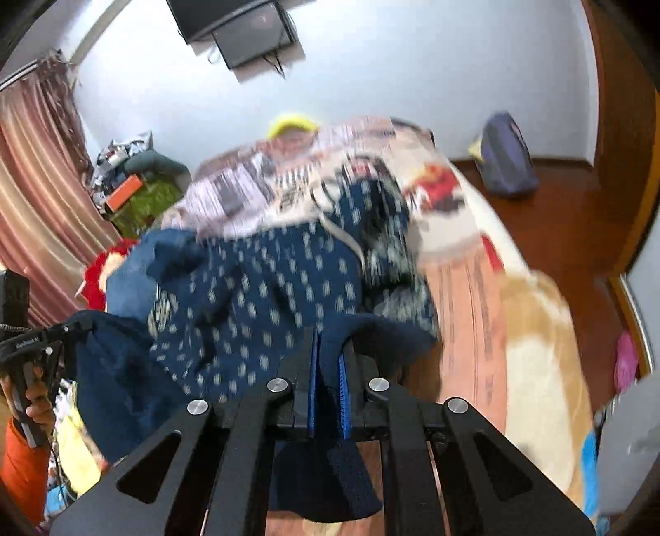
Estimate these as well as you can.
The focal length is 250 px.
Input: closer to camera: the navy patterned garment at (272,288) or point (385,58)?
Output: the navy patterned garment at (272,288)
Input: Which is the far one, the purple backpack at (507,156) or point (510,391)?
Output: the purple backpack at (507,156)
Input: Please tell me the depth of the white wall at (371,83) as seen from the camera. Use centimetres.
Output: 105.9 centimetres
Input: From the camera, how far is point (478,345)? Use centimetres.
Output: 21.7 centimetres
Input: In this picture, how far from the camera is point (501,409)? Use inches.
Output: 6.4 inches
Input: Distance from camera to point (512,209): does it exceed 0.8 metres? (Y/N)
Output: Y
